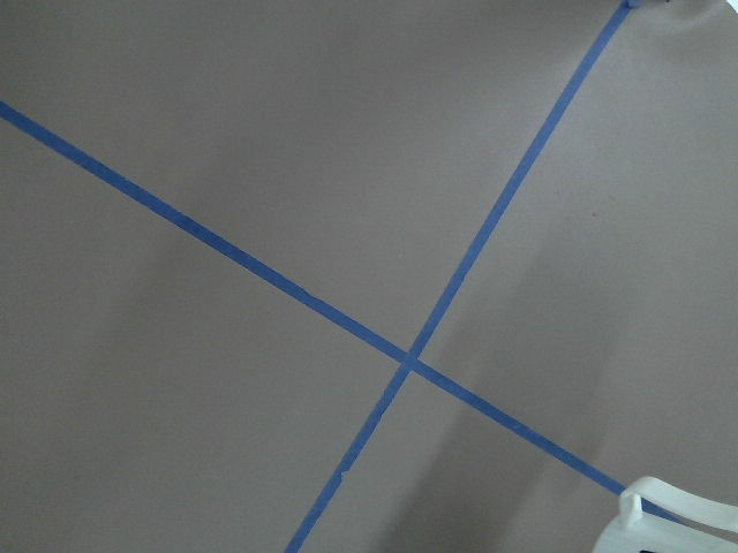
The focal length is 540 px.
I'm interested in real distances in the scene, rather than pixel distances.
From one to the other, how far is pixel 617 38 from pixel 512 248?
0.197 metres

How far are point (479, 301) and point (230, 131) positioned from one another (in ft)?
0.770

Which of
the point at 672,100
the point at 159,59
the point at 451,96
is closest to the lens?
the point at 159,59

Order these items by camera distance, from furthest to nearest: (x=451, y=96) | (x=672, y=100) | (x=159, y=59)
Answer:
(x=672, y=100)
(x=451, y=96)
(x=159, y=59)

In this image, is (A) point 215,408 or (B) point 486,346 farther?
(B) point 486,346

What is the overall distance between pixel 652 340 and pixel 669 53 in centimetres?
24.5

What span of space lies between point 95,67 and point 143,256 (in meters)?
0.140

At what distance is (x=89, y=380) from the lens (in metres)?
0.391

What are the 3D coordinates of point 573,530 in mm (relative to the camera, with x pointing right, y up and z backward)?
(174, -214, -456)

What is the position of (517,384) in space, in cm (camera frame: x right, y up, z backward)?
(12.2, -8.7, -44.4)

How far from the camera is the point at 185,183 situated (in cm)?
39.8

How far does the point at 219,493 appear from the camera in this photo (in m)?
0.409

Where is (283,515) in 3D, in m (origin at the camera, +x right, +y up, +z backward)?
(-0.067, -0.184, -0.417)

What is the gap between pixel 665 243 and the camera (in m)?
0.461

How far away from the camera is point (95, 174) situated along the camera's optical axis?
15.26 inches

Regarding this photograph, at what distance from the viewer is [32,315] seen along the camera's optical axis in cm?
38.4

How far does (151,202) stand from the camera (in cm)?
39.4

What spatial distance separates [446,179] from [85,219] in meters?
0.272

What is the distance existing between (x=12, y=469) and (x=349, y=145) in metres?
0.344

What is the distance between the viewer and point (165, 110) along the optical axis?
0.394 metres

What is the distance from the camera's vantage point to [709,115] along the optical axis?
1.517 ft
